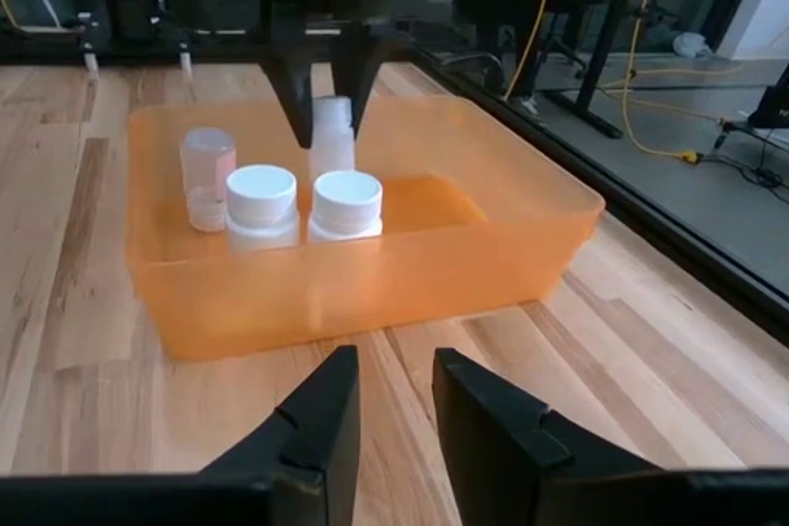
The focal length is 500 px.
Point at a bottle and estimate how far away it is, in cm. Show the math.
Location: (331, 153)
Opposite edges: (313, 140), (353, 140)
Size in the image = 353 - 313 = 40 px
True size ≈ 2.8 cm
Distance = focal length × true size / size in the image = 500 × 2.8 / 40 = 35.0 cm
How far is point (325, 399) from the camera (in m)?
0.079
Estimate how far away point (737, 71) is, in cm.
386.1
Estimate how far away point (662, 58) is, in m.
3.912
